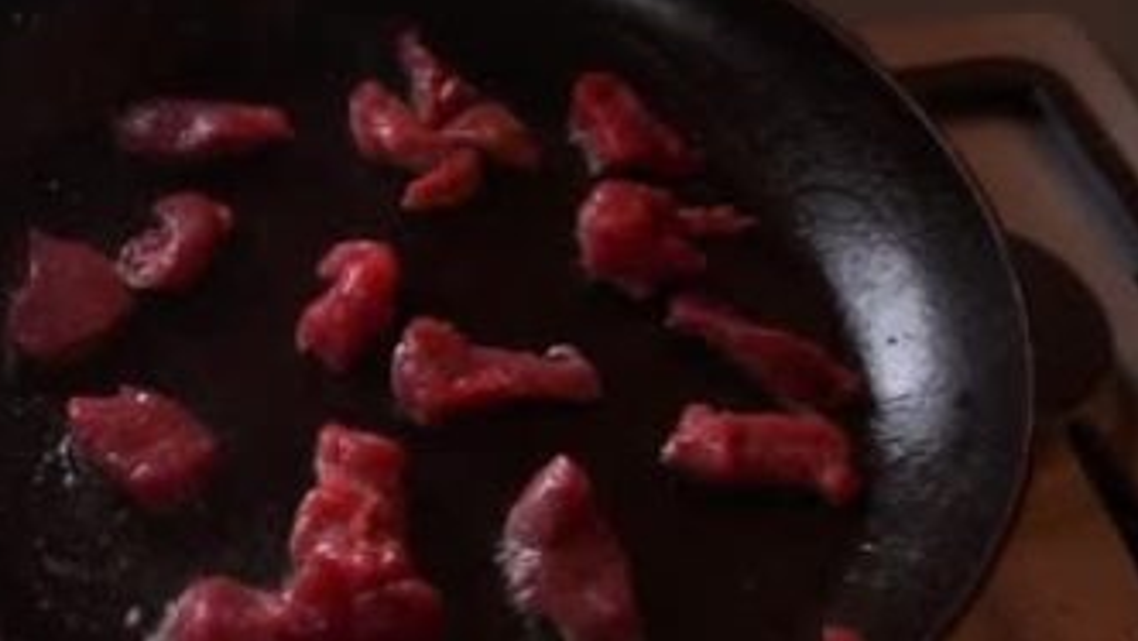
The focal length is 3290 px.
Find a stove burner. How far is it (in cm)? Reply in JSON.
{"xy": [1060, 330], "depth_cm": 82.7}
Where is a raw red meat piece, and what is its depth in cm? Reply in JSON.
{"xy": [320, 584], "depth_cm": 72.1}
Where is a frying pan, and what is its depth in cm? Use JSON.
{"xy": [227, 337], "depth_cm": 79.5}
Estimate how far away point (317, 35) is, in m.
0.870
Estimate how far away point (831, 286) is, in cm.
81.0
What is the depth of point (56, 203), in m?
0.824
